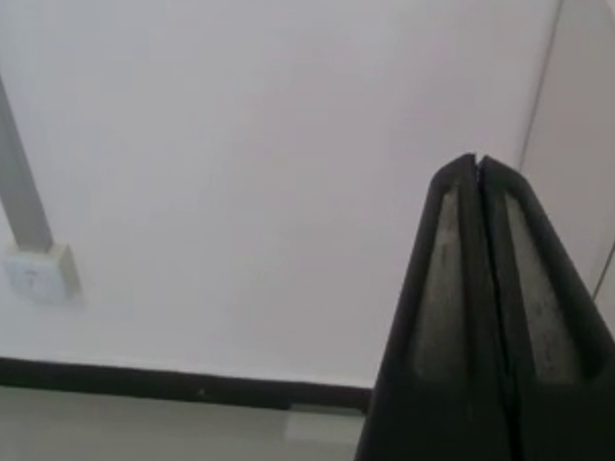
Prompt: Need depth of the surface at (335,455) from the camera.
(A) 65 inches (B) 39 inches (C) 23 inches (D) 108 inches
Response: B

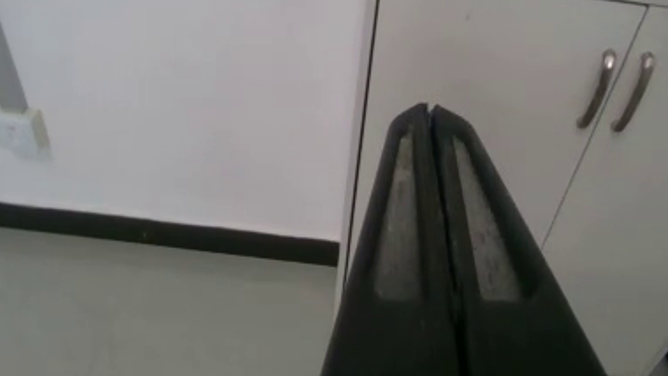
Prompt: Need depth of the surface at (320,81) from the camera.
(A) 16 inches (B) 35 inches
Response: B

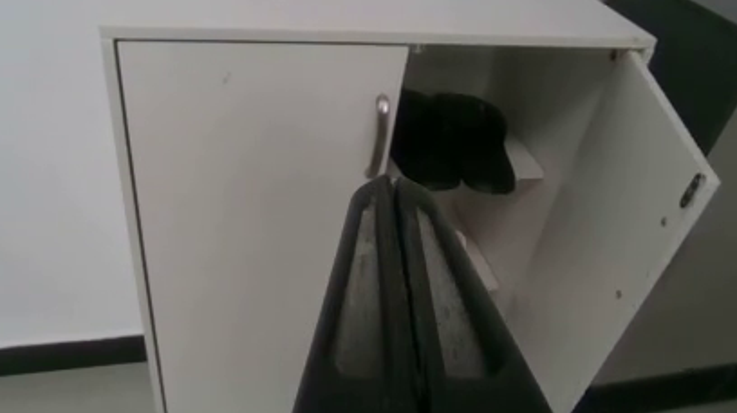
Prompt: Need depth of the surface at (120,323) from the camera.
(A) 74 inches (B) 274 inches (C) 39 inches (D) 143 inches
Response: C

